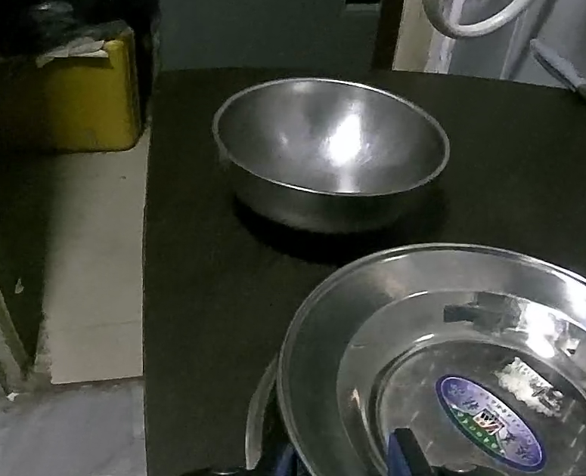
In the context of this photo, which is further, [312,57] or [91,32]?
[91,32]

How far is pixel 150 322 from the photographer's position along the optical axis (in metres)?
0.256

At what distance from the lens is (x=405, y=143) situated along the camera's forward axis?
0.330 metres

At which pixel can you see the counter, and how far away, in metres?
(549, 183), 0.382 metres

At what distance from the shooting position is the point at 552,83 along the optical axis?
0.644 m

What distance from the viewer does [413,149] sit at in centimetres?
32.3

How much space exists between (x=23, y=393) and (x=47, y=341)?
0.437ft

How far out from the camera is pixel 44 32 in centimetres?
139.2

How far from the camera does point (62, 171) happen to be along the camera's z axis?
5.311 ft

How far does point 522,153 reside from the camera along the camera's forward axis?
41.0cm

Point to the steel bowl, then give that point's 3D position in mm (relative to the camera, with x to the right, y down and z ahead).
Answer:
(331,153), at (23, -52, 345)

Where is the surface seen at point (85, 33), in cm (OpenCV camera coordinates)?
(-58.4, -58.2, 143.6)

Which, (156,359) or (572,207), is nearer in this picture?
(156,359)

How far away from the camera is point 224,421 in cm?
21.9

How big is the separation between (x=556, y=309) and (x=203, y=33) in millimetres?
997

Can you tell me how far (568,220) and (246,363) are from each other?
243 millimetres

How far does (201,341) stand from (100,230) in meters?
1.270

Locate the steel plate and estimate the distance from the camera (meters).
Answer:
[496,387], 0.199 meters

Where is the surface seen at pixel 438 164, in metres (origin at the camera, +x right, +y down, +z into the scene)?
(0.076, -0.040, 0.289)

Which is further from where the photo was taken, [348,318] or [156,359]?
[156,359]
